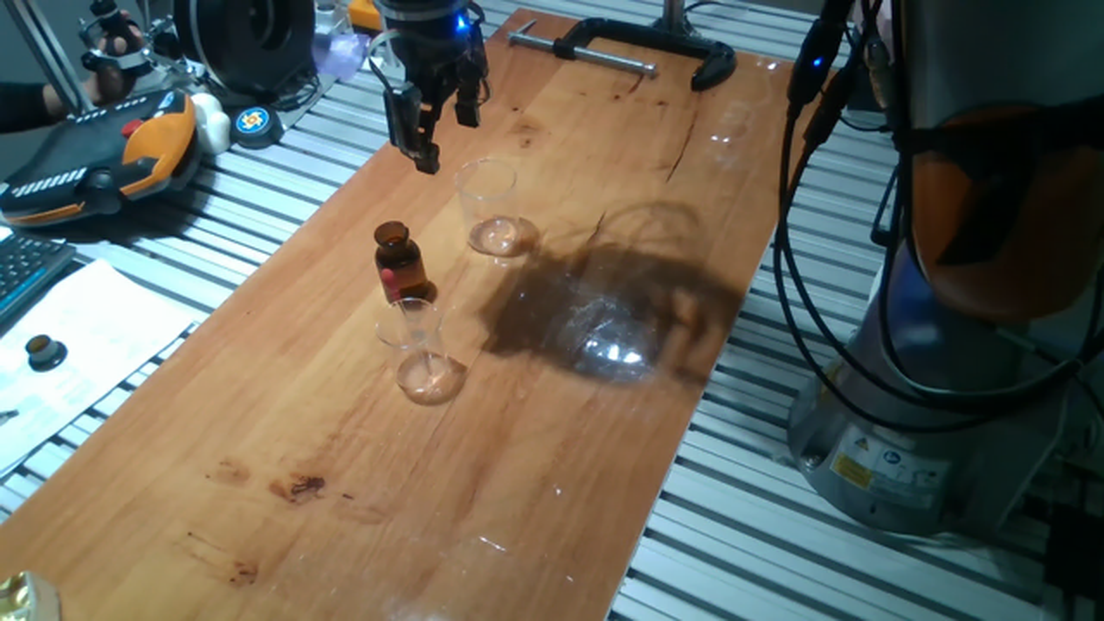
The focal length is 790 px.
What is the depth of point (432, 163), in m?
0.789
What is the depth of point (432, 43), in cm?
70.4
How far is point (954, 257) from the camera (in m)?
0.491
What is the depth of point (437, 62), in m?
0.718
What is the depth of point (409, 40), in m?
0.704
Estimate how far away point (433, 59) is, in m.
0.715
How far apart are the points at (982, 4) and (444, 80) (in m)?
0.462
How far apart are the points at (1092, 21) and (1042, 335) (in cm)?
18.3
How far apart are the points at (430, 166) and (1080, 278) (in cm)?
55.6
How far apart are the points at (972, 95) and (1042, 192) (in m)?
0.068
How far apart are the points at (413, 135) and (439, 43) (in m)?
0.087
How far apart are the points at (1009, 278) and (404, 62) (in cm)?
52.3
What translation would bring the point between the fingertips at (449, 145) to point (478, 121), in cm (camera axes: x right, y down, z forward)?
2.9, -2.9, 1.7
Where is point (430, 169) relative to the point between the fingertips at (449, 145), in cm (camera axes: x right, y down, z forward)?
-1.5, 3.1, -3.5
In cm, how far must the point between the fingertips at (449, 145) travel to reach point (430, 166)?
5.0
